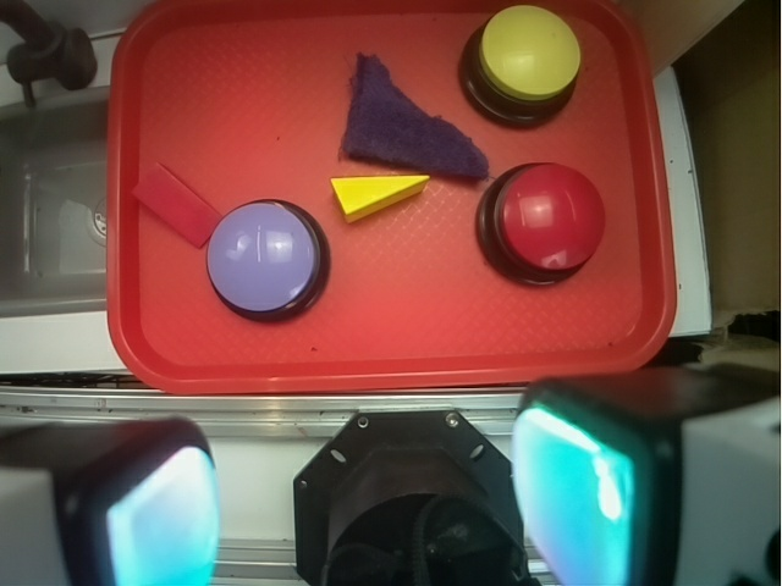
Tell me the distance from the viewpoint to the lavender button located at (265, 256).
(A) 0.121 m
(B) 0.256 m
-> (B)
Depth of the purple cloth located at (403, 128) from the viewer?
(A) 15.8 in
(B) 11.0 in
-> (B)
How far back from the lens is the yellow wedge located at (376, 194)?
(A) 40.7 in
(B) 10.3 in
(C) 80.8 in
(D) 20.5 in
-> (B)
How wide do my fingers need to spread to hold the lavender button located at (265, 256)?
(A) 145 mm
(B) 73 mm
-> (B)
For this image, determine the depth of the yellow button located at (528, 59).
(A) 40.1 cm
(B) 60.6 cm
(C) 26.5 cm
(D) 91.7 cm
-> (C)
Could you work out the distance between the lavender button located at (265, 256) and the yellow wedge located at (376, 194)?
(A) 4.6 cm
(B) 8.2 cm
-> (B)
